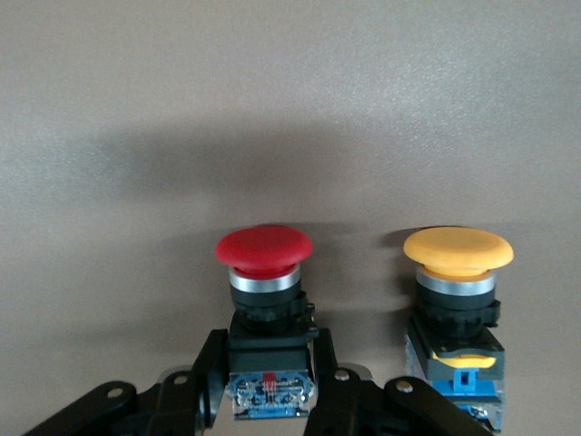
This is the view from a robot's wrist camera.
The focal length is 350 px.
yellow-capped button (x, y)	(457, 250)
point (510, 343) depth from viewpoint	6.5 inches.
point (116, 228) range from camera	6.6 inches.
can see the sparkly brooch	No.
